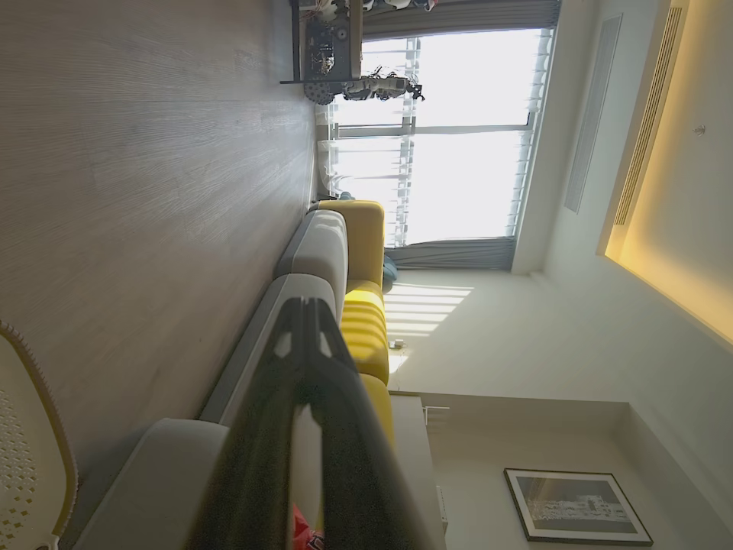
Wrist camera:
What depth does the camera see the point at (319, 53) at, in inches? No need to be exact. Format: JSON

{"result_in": 141}

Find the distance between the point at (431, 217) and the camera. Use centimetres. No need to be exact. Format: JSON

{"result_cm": 537}

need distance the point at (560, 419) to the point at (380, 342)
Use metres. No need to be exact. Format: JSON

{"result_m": 1.90}

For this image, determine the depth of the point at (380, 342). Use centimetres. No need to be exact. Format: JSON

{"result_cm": 275}

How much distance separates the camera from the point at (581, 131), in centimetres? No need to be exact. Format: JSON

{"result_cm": 449}

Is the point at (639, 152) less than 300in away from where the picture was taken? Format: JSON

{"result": true}

